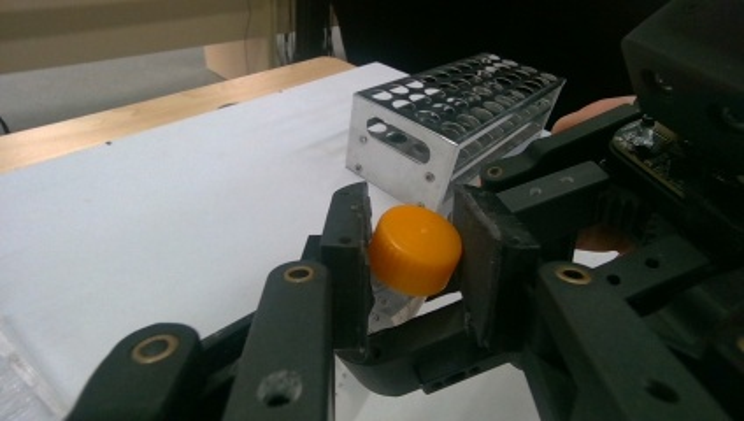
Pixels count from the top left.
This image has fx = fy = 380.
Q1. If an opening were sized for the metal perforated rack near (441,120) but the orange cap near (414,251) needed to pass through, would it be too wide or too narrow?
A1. too wide

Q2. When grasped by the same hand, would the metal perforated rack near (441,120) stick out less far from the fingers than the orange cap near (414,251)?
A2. no

